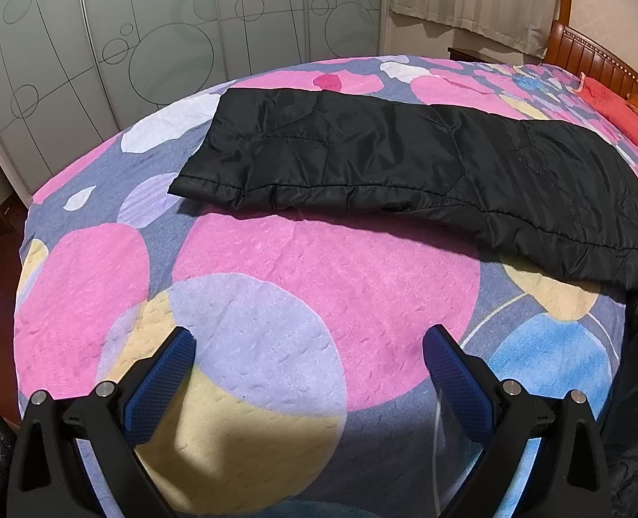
Is point x=326, y=303 less than 0.05 m from the camera? Yes or no? no
Point x=250, y=423 — depth? approximately 0.087 m
what is distance of point x=431, y=462 to the camera approximately 0.076 m
